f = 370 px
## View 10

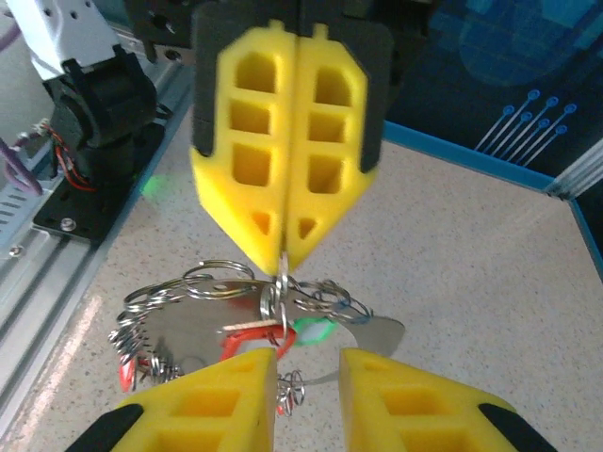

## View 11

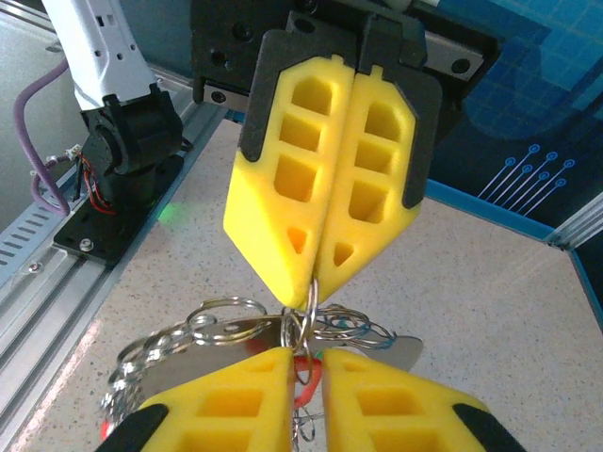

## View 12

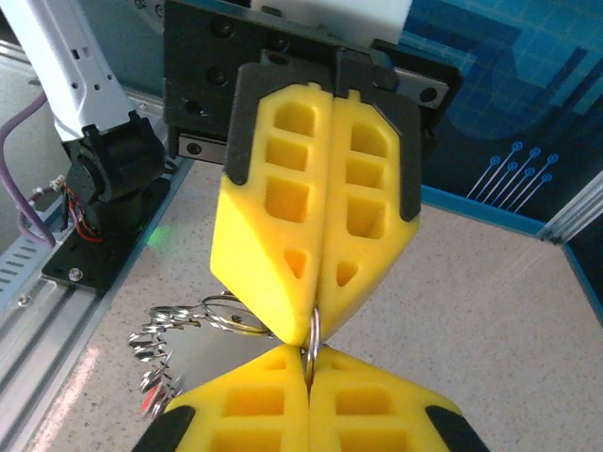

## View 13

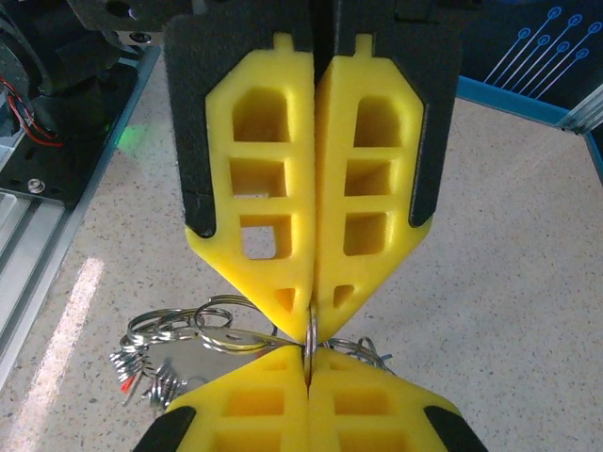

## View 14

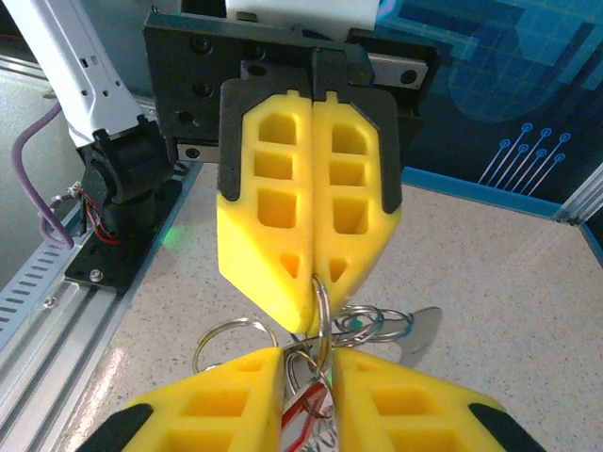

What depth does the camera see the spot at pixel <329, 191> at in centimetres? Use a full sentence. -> In camera coordinates, the spot at pixel <329, 191> has a depth of 10.0 centimetres.
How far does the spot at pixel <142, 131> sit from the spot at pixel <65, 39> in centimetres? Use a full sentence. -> The spot at pixel <65, 39> and the spot at pixel <142, 131> sit about 9.9 centimetres from each other.
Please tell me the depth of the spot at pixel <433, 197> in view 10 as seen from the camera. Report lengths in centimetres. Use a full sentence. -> Relative to the camera, the spot at pixel <433, 197> in view 10 sits at a depth of 59.2 centimetres.
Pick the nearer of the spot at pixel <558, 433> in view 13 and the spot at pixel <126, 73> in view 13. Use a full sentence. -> Of the spot at pixel <558, 433> in view 13 and the spot at pixel <126, 73> in view 13, the lower depth value goes to the spot at pixel <558, 433> in view 13.
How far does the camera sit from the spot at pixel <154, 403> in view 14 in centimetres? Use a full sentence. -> Looking through the camera, the spot at pixel <154, 403> in view 14 is about 6.4 centimetres away.
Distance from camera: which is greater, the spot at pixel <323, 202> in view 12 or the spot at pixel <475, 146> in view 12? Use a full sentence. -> Between the spot at pixel <323, 202> in view 12 and the spot at pixel <475, 146> in view 12, the object deeper in the scene is the spot at pixel <475, 146> in view 12.
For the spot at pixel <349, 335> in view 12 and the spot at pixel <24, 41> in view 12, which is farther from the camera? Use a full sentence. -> Checking the spot at pixel <349, 335> in view 12 against the spot at pixel <24, 41> in view 12, the farther from the camera turns out to be the spot at pixel <349, 335> in view 12.
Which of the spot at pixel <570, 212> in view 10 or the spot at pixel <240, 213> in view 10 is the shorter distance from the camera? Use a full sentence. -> Comparing the spot at pixel <570, 212> in view 10 with the spot at pixel <240, 213> in view 10, the nearer to the camera is the spot at pixel <240, 213> in view 10.
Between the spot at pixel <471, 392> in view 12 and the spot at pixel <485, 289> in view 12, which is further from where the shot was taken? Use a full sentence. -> For the spot at pixel <485, 289> in view 12 versus the spot at pixel <471, 392> in view 12, the deeper object is the spot at pixel <485, 289> in view 12.
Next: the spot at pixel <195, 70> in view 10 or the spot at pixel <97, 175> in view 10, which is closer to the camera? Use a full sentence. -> The nearer to the camera, of the spot at pixel <195, 70> in view 10 and the spot at pixel <97, 175> in view 10, is the spot at pixel <195, 70> in view 10.
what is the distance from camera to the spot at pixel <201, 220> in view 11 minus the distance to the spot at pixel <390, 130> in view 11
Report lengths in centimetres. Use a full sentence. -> The spot at pixel <201, 220> in view 11 is more remote from the camera than the spot at pixel <390, 130> in view 11 by 37.6 centimetres.
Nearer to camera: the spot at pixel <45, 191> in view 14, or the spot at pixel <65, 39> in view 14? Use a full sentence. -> Between the spot at pixel <45, 191> in view 14 and the spot at pixel <65, 39> in view 14, the lens is nearest to the spot at pixel <65, 39> in view 14.
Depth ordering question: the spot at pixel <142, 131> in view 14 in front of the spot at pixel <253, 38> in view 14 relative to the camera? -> No
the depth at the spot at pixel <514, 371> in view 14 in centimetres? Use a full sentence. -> The camera is separated from the spot at pixel <514, 371> in view 14 by 45.1 centimetres.
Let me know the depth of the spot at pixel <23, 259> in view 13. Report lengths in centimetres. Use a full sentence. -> The depth at the spot at pixel <23, 259> in view 13 is 31.9 centimetres.
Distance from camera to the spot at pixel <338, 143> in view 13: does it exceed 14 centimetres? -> No
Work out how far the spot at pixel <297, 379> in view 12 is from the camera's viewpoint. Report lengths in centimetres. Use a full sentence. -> The depth of the spot at pixel <297, 379> in view 12 is 7.2 centimetres.
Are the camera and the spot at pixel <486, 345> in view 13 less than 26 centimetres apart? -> No
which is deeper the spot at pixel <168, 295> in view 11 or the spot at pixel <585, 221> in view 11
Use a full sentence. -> Between the spot at pixel <168, 295> in view 11 and the spot at pixel <585, 221> in view 11, the greater distance from the camera belongs to the spot at pixel <585, 221> in view 11.
